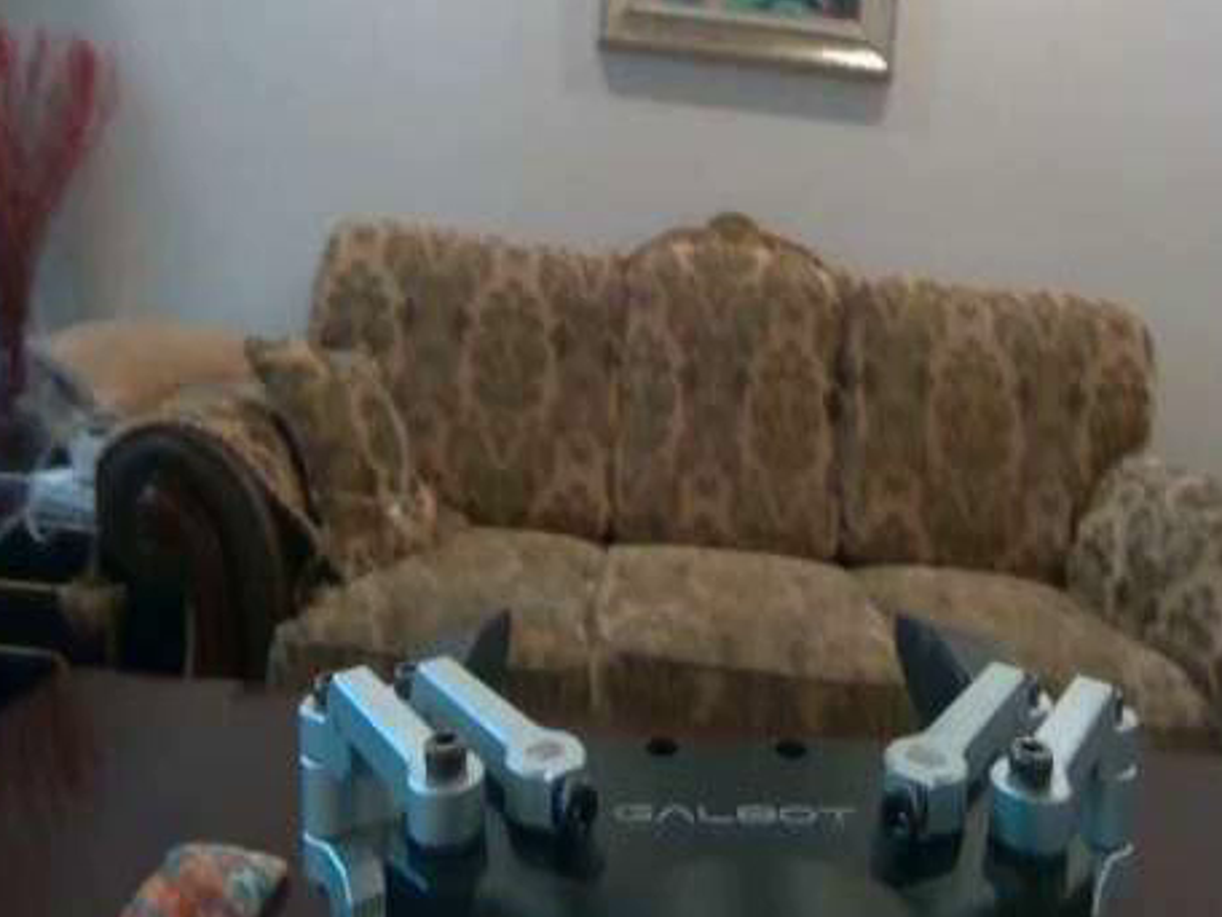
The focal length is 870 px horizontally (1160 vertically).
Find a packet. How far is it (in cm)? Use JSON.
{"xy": [205, 894], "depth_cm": 61.9}
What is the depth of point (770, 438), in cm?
201.0
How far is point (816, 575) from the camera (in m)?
1.834
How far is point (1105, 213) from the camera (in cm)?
234.1
